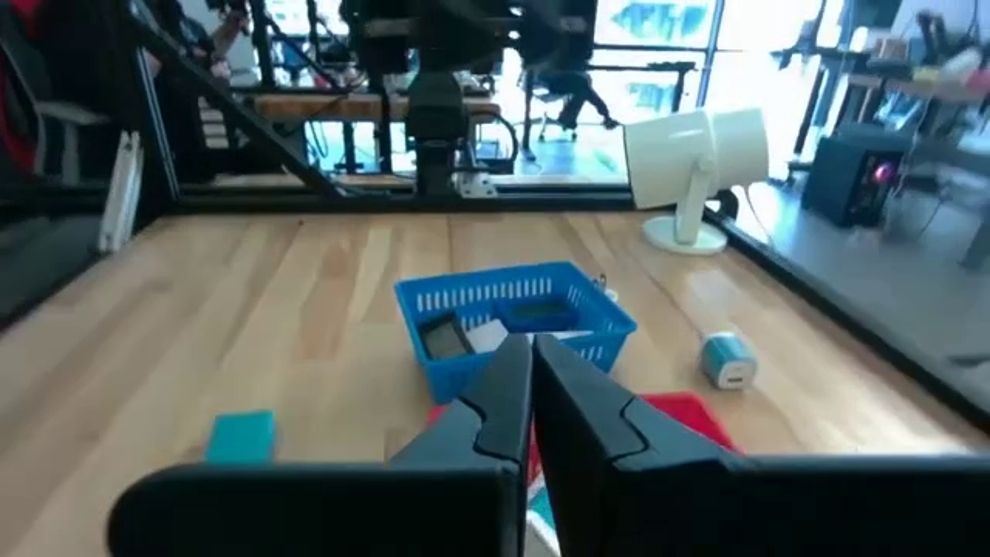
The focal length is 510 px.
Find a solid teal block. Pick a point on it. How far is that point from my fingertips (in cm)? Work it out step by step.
Where the fingertips would meet: at (541, 359), depth ≈ 10.9 cm
Solid teal block: at (242, 438), depth ≈ 30.2 cm
Ahead = object depth - fingertip depth = 30.2 - 10.9 = 19.3 cm
Right of the fingertips ≈ -16.2 cm
Down from the fingertips ≈ 8.1 cm
Straight-line distance = sqrt(ahead^2 + right^2 + down^2) = sqrt(19.3^2 + (-16.2)^2 + 8.1^2) = 26.5 cm
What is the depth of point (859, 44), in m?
3.280
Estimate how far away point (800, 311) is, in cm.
49.0
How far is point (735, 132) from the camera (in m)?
0.550
